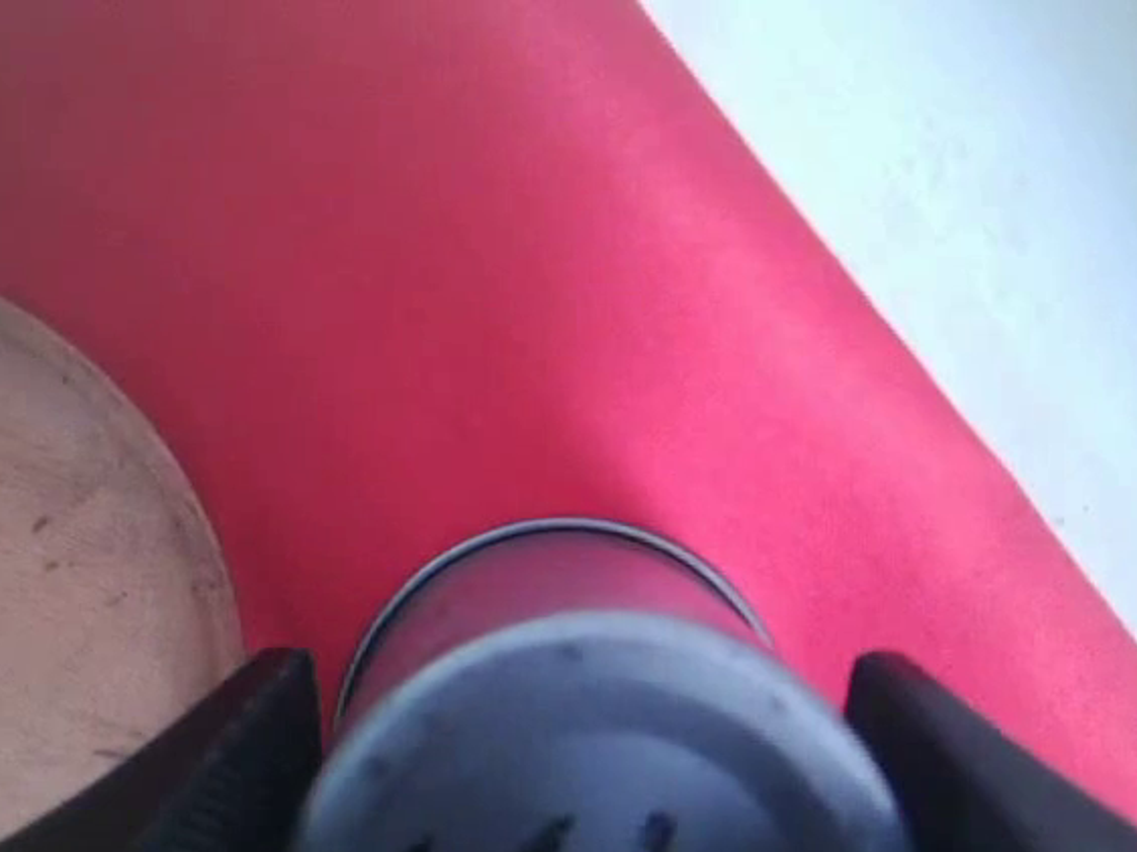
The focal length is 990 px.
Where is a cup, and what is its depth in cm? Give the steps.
Location: (581, 770)
Edge pixels: (332, 745), (862, 745)
Apparent size = 862 − 332 = 530 px
Actual size ≈ 4.9 cm
Depth = focal length × actual size / apparent size = 990 × 4.9 / 530 = 9.2 cm
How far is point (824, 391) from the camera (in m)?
0.168
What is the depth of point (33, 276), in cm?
16.4
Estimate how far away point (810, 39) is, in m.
0.178
